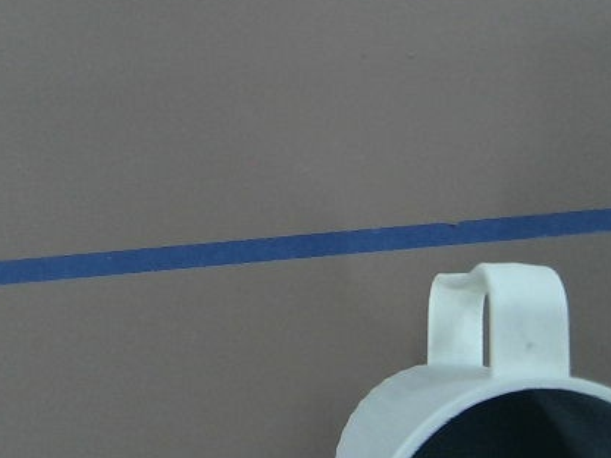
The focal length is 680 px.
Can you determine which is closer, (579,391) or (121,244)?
(579,391)

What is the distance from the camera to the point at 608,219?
0.948 ft

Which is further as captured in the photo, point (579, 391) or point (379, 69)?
point (379, 69)

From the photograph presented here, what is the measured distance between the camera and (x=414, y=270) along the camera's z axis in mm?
287

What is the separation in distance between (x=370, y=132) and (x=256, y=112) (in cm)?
5.0

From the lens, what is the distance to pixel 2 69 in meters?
0.30

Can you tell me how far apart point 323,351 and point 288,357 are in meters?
0.01

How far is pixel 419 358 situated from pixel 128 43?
185mm

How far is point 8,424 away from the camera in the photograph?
282mm

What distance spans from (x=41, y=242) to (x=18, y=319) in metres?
0.03

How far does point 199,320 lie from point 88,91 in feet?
0.36

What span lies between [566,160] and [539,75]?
3.9 centimetres

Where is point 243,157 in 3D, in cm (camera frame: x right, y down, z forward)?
(-2.7, -3.1, 29.3)

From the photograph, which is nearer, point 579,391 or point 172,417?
point 579,391

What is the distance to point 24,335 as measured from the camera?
0.29 m

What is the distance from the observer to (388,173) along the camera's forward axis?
0.29 meters

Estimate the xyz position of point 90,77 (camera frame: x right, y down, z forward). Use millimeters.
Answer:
(-94, -67, 297)

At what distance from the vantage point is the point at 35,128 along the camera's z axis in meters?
0.29

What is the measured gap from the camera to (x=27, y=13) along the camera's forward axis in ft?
0.98

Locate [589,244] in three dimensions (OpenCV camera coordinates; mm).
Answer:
(120, 6, 288)

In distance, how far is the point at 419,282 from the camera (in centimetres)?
28.7
